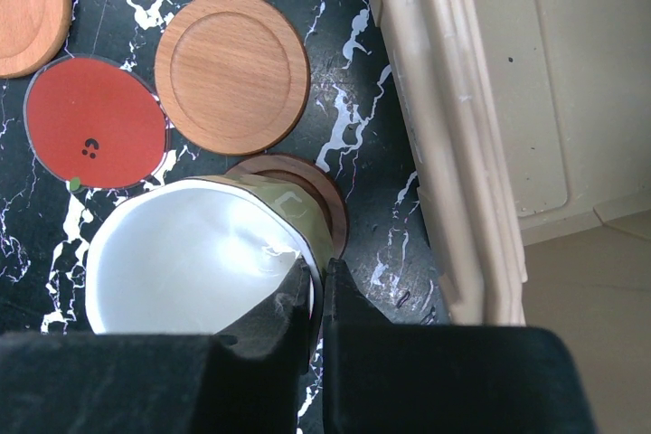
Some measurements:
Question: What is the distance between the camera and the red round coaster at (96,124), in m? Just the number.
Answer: 0.236

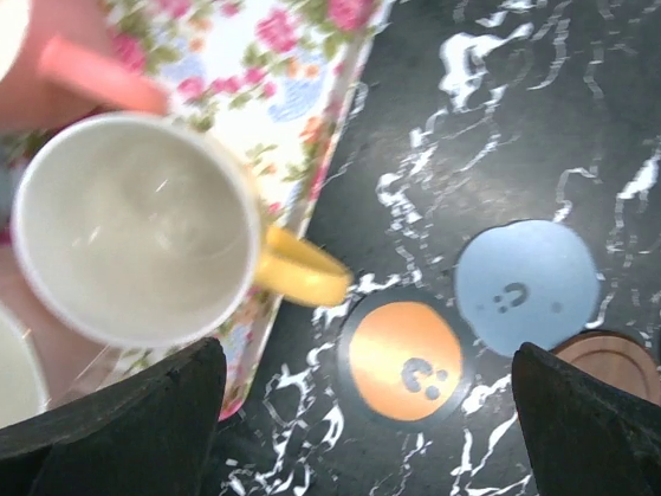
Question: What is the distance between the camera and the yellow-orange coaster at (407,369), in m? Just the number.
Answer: 0.307

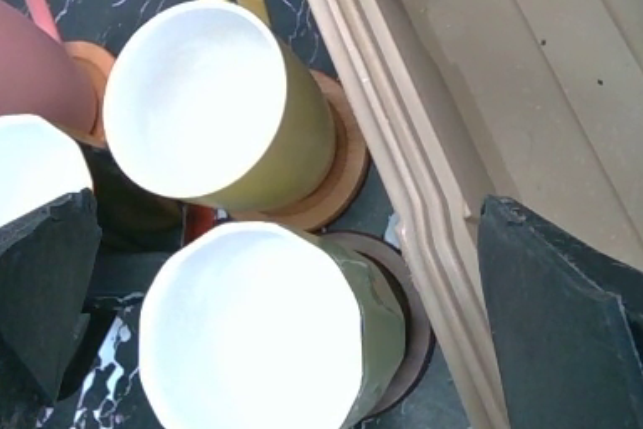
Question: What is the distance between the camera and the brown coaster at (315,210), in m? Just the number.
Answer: 0.365

